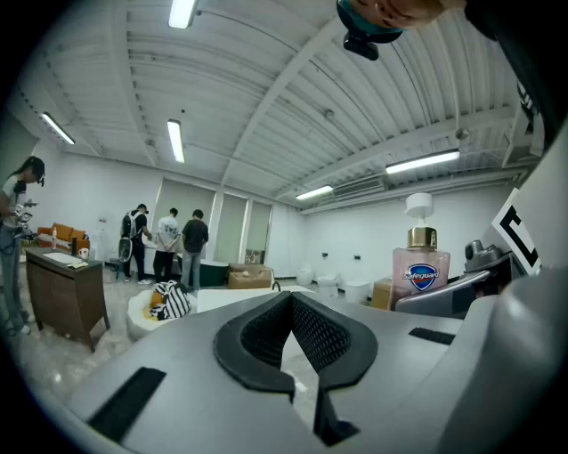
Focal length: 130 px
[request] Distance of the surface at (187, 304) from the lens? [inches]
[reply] 49
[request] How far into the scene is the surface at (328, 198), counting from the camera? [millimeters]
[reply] 3952
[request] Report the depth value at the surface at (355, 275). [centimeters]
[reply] 315
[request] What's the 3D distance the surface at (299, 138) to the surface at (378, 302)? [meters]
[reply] 2.92
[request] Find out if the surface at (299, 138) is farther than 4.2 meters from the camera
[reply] no
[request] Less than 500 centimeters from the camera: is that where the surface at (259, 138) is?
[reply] yes
